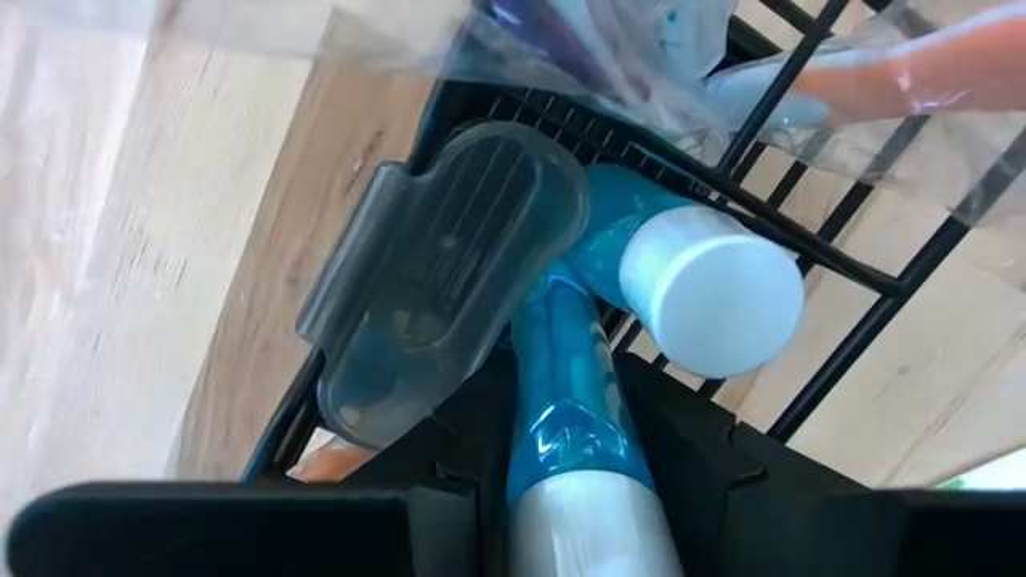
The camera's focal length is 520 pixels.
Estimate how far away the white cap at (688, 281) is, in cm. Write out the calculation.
Physical span ≈ 2.8 cm
Endpoints: (629, 245), (786, 341)
Apparent span = sqrt((786 - 629)^2 + (341 - 245)^2) = 184 px
Depth = focal length * physical span / apparent span = 520 * 2.8 / 184 = 7.9 cm
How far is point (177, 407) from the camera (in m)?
0.188
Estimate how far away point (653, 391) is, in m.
0.084
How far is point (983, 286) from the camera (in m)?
0.187
